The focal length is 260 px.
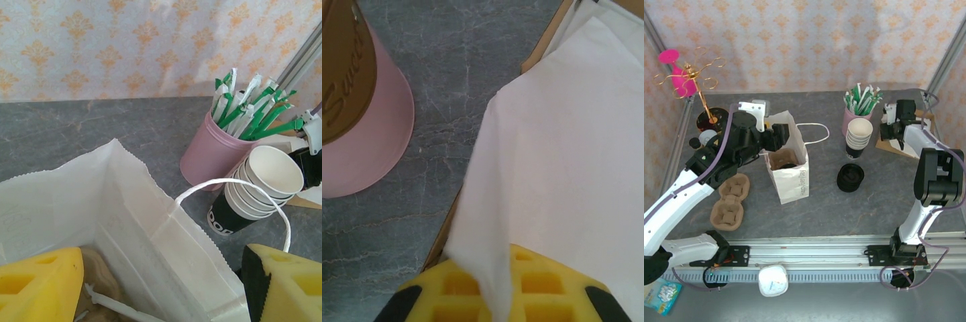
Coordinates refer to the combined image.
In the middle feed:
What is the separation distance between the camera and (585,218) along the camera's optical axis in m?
0.14

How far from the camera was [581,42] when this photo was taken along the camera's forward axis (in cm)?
15.5

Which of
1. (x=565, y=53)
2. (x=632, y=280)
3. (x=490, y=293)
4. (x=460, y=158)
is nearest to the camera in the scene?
(x=490, y=293)

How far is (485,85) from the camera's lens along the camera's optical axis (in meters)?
0.18

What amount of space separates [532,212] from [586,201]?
0.03 metres

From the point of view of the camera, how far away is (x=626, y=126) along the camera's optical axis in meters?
0.15

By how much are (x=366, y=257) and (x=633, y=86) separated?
0.639ft

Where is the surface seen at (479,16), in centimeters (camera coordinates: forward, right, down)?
(19.1, -0.3, -10.6)

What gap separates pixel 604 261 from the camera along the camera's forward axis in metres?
0.13

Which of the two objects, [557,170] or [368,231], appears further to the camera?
[368,231]

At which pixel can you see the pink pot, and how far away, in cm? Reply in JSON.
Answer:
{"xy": [345, 127], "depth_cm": 10.5}

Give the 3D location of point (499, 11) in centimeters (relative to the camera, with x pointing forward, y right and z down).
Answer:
(19.2, 1.2, -11.1)

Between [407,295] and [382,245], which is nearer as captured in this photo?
[407,295]

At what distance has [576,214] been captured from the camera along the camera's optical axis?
0.14 m

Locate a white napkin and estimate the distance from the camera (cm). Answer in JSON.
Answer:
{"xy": [607, 167], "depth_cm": 14.1}

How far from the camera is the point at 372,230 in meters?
0.17

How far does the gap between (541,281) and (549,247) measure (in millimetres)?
70

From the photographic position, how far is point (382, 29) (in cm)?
19.0

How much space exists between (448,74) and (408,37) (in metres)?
0.04
